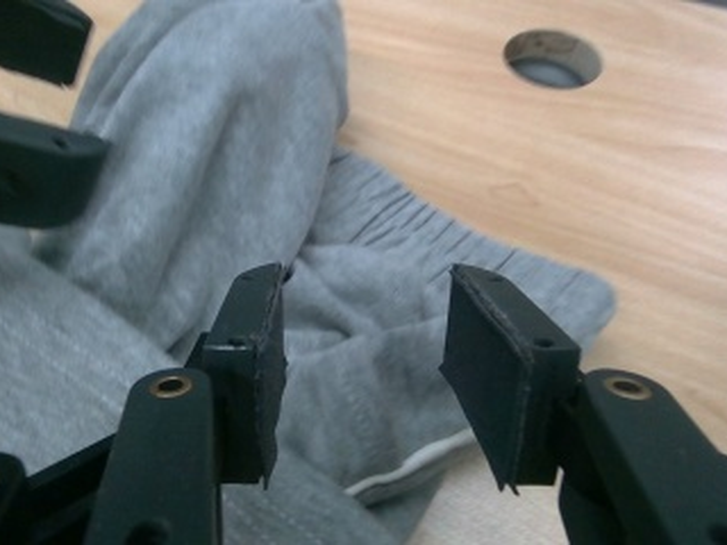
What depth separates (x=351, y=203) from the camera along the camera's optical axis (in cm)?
19.3

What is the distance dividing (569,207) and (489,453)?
15.7 centimetres

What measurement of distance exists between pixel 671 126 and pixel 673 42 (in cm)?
6.7

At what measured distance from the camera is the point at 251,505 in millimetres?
105

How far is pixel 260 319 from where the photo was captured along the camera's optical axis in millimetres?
77

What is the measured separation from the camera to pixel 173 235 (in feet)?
0.462

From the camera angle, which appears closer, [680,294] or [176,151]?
[176,151]

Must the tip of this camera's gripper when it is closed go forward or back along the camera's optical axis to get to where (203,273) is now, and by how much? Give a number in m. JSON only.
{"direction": "forward", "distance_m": 0.035}

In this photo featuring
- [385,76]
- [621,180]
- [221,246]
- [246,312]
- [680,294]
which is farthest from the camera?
[385,76]

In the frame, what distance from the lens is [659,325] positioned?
0.186m

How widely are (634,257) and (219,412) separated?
185 millimetres

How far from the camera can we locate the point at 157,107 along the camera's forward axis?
0.468 feet

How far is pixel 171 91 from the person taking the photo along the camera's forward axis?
0.144 meters

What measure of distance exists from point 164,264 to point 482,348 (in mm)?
98

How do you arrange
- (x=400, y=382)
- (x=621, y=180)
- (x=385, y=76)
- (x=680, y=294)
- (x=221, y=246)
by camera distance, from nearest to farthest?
(x=400, y=382)
(x=221, y=246)
(x=680, y=294)
(x=621, y=180)
(x=385, y=76)

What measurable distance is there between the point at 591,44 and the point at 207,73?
0.219 m

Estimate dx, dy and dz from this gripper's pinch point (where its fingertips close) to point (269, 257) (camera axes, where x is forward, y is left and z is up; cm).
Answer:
(4.8, 3.1, 1.1)

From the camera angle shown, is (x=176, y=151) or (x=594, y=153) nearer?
(x=176, y=151)

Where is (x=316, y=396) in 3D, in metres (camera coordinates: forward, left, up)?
(0.125, 0.012, -0.032)

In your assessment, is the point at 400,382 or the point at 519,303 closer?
the point at 519,303

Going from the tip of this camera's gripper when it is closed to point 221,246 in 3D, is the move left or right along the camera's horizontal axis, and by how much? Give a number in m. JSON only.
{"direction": "left", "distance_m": 0.044}

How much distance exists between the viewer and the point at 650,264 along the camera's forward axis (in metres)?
0.200

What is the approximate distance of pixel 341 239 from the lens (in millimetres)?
184

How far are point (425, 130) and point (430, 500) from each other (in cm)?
16.0

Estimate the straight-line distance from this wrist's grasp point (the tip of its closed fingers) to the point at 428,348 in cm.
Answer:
3.1

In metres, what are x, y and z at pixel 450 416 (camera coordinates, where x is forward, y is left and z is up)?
(0.136, -0.023, -0.039)

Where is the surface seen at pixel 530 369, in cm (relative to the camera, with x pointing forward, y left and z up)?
(7.1, -2.3, -1.4)
